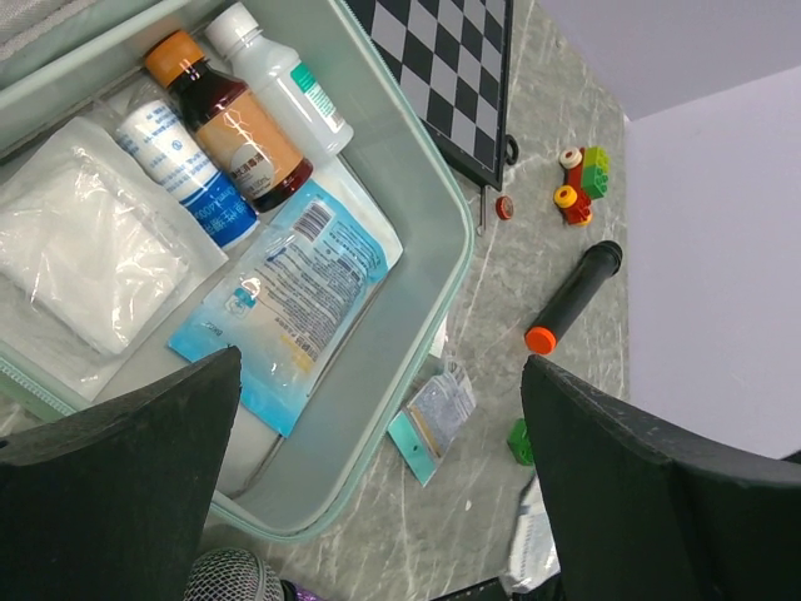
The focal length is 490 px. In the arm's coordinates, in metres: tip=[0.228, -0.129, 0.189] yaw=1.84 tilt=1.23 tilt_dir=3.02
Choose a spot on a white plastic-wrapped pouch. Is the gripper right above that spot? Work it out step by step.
White plastic-wrapped pouch: at (102, 253)
Going straight down, the gripper lands at: (165, 369)
Error right in the picture ≈ -0.038 m
Error up in the picture ≈ 0.054 m
Picture right, in the arm's axes = (cos(yaw), sin(yaw)) = (cos(1.84), sin(1.84)) = (-0.266, 0.964)
Picture up, in the arm's axes = (-sin(yaw), cos(yaw)) = (-0.964, -0.266)
Move = error right · picture right + error up · picture up = -0.038 · (-0.266, 0.964) + 0.054 · (-0.964, -0.266) = (-0.042, -0.051) m
New position = tip + move = (0.228, -0.129) + (-0.042, -0.051) = (0.186, -0.180) m
Length of the move = √((-0.042)² + (-0.051)²) = 0.066 m
Lined up (within 0.02 m)? 0.066 ≥ 0.02, so no
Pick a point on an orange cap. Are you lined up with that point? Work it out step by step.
Orange cap: at (177, 53)
Going straight down, the gripper lands at: (165, 369)
Error right in the picture ≈ -0.021 m (as if seen from straight overhead; perspective puts the point's pixel right of the landing spot)
Error up in the picture ≈ 0.162 m
Picture right, in the arm's axes = (cos(yaw), sin(yaw)) = (cos(1.84), sin(1.84)) = (-0.266, 0.964)
Picture up, in the arm's axes = (-sin(yaw), cos(yaw)) = (-0.964, -0.266)
Move = error right · picture right + error up · picture up = -0.021 · (-0.266, 0.964) + 0.162 · (-0.964, -0.266) = (-0.151, -0.063) m
New position = tip + move = (0.228, -0.129) + (-0.151, -0.063) = (0.077, -0.192) m
Length of the move = √((-0.151)² + (-0.063)²) = 0.164 m
Lined up (within 0.02 m)? 0.164 ≥ 0.02, so no
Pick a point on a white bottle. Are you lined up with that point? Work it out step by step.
White bottle: at (282, 82)
Going straight down, the gripper lands at: (165, 369)
Error right in the picture ≈ 0.038 m
Error up in the picture ≈ 0.170 m
Picture right, in the arm's axes = (cos(yaw), sin(yaw)) = (cos(1.84), sin(1.84)) = (-0.266, 0.964)
Picture up, in the arm's axes = (-sin(yaw), cos(yaw)) = (-0.964, -0.266)
Move = error right · picture right + error up · picture up = 0.038 · (-0.266, 0.964) + 0.170 · (-0.964, -0.266) = (-0.174, -0.009) m
New position = tip + move = (0.228, -0.129) + (-0.174, -0.009) = (0.054, -0.138) m
Length of the move = √((-0.174)² + (-0.009)²) = 0.174 m
Lined up (within 0.02 m)? 0.174 ≥ 0.02, so no
